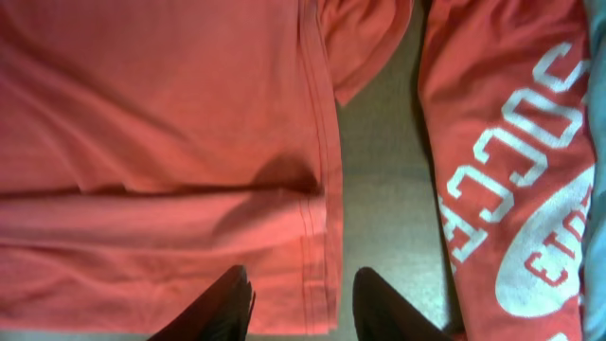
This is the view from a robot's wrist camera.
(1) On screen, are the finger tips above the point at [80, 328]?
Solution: yep
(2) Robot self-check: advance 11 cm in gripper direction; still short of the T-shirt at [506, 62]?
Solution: yep
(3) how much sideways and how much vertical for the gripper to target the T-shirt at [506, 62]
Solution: 15.8 cm to the right; 4.9 cm up
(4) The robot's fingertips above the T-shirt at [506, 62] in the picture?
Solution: nope
